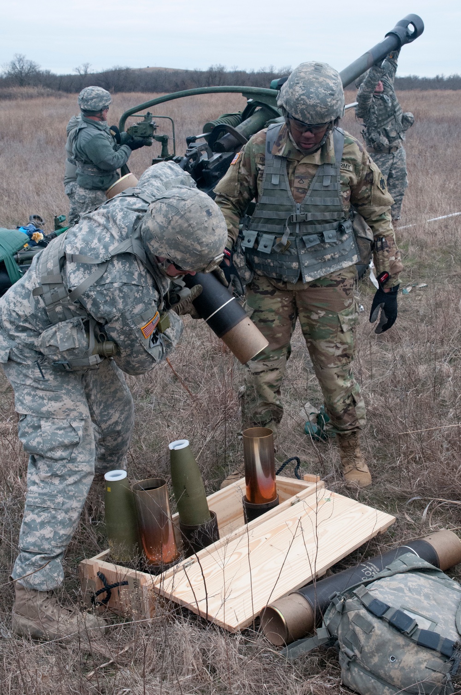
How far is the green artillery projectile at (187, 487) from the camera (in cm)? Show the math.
Edges: (177, 440), (196, 524)
Actual size ~ 38.4 cm
Apparent size = sqrt((196 - 177)**2 + (524 - 440)**2) = 86 px
Focal length ~ 610 px
Distance from the camera = focal length * actual size / apparent size = 610 * 38.4 / 86 = 272.4 cm
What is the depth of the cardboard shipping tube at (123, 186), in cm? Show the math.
Edges: (105, 194), (136, 178)
Actual size ~ 17.4 cm
Apparent size = sqrt((136 - 105)**2 + (194 - 178)**2) = 35 px
Distance from the camera = focal length * actual size / apparent size = 610 * 17.4 / 35 = 303.3 cm
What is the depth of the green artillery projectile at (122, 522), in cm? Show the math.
Edges: (114, 470), (127, 562)
Actual size ~ 40.2 cm
Apparent size = sqrt((127 - 114)**2 + (562 - 470)**2) = 93 px
Distance from the camera = focal length * actual size / apparent size = 610 * 40.2 / 93 = 263.7 cm
